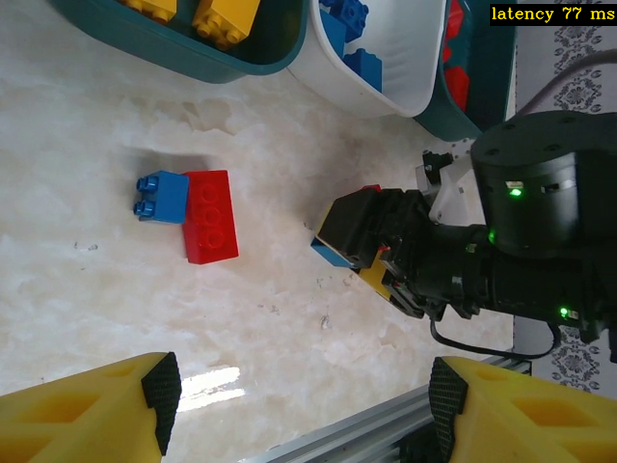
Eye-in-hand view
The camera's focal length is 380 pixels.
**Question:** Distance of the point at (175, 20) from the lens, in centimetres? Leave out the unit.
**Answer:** 27.0

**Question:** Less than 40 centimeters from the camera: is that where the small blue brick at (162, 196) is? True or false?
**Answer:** true

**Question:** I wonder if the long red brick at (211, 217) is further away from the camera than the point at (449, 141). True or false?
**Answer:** false

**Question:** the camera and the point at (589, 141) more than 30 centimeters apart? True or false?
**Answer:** false

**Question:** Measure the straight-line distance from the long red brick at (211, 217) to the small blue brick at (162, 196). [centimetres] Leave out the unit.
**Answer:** 4.0

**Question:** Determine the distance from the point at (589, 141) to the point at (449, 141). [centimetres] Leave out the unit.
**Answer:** 34.0

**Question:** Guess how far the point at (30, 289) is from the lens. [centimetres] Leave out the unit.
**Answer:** 21.7

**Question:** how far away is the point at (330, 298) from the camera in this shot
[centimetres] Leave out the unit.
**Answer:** 37.4

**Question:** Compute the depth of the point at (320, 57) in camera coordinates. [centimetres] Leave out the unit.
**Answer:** 29.2

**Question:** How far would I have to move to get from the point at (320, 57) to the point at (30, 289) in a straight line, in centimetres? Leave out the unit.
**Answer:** 25.2

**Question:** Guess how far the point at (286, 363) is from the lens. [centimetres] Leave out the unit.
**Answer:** 33.9

